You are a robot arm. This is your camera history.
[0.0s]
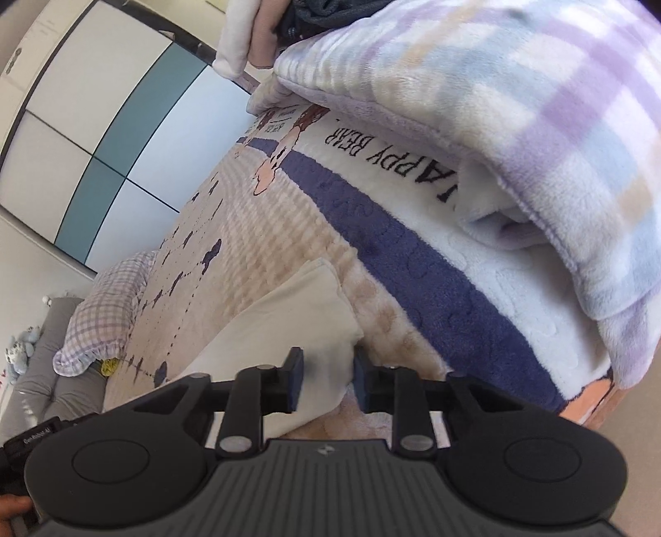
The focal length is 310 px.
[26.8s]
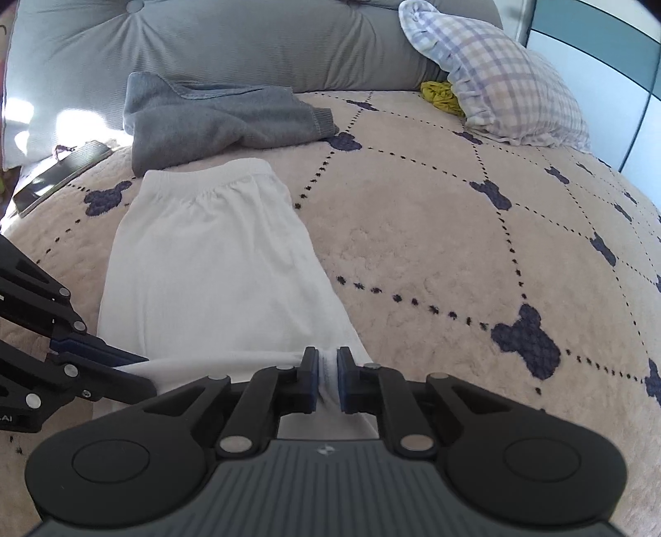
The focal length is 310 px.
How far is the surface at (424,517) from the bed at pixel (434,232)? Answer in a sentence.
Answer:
The surface at (424,517) and the bed at pixel (434,232) sit about 258mm from each other.
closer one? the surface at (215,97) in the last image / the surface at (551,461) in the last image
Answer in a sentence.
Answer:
Of the two, the surface at (215,97) in the last image and the surface at (551,461) in the last image, the one nearest the camera is the surface at (551,461) in the last image.
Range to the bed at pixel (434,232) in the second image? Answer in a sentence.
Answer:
The distance from the camera to the bed at pixel (434,232) in the second image is 266mm.
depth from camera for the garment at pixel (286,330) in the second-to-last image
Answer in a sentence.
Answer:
Measured from the camera, the garment at pixel (286,330) in the second-to-last image is 185mm away.
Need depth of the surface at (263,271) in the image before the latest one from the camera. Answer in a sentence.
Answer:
The surface at (263,271) in the image before the latest one appears at a camera distance of 287mm.
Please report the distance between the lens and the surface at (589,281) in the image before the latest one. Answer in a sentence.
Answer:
The surface at (589,281) in the image before the latest one has a depth from the camera of 79mm.
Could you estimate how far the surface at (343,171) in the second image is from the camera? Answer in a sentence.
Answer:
The depth at the surface at (343,171) in the second image is 320mm.
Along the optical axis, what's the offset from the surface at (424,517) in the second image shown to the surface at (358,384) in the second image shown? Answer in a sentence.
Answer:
The surface at (358,384) in the second image shown sits deeper in the scene than the surface at (424,517) in the second image shown, by 67mm.
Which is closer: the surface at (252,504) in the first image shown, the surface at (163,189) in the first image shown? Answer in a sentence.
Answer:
Of the surface at (252,504) in the first image shown and the surface at (163,189) in the first image shown, nearest the camera position is the surface at (252,504) in the first image shown.
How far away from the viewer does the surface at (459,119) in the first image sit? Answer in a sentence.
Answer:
Relative to the camera, the surface at (459,119) in the first image sits at a depth of 83mm.
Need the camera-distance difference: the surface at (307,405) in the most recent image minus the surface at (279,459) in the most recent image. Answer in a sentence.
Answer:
The additional distance from the camera to the surface at (307,405) in the most recent image, beyond the surface at (279,459) in the most recent image, is 44mm.
